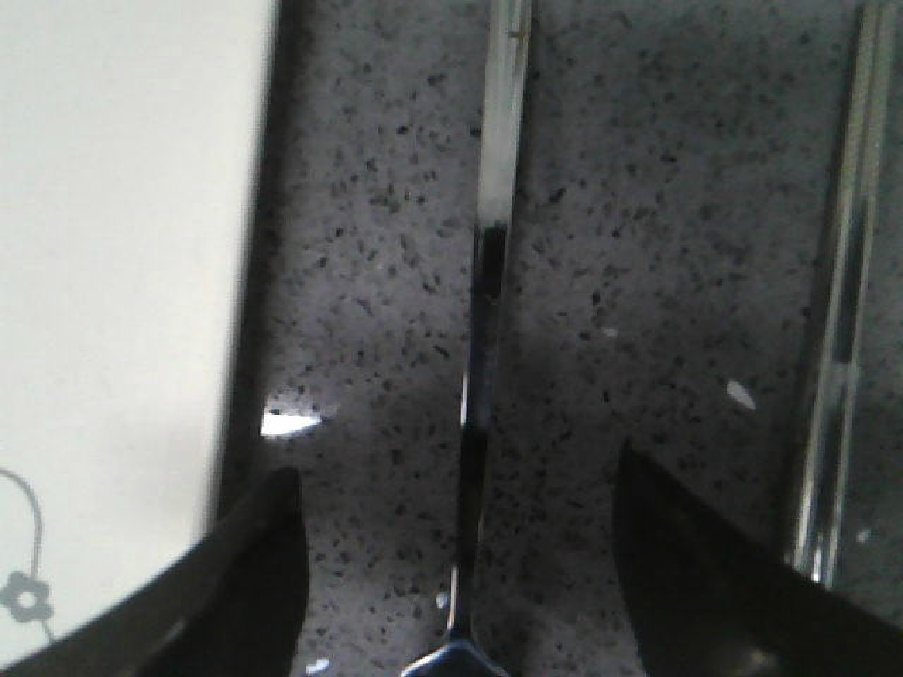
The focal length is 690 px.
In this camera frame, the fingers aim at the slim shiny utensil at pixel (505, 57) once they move up.
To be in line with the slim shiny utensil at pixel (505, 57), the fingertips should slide 0.9 cm right.
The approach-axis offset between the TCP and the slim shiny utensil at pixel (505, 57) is 5.9 cm.
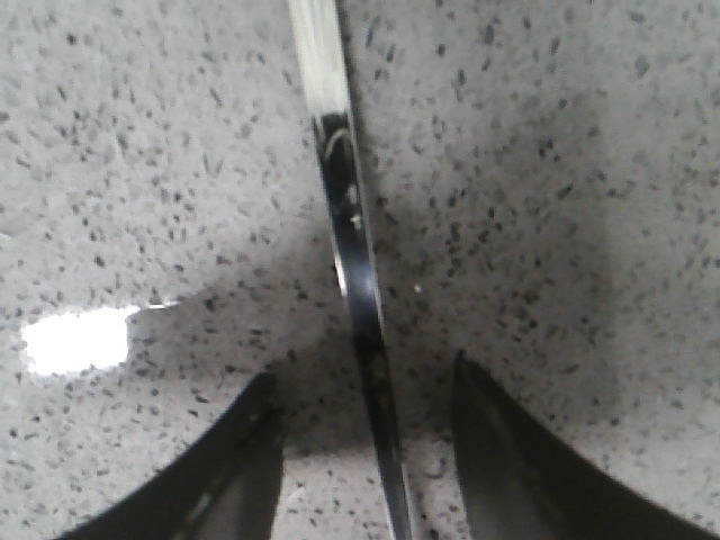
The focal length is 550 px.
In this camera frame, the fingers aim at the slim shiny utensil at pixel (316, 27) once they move up.
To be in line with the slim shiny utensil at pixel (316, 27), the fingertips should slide 1.1 cm left.
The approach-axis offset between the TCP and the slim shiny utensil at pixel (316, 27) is 1.7 cm.
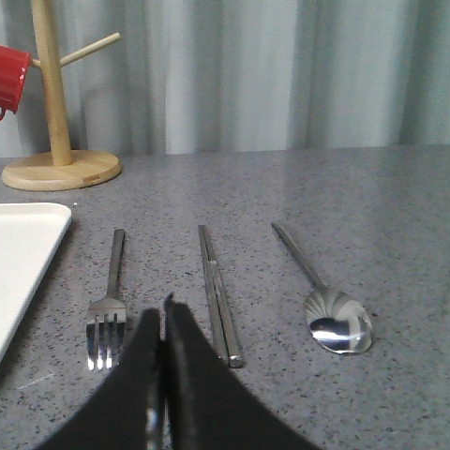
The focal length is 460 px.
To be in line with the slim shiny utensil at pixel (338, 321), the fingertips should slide 10.2 cm right.
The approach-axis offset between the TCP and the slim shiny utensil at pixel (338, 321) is 13.6 cm.
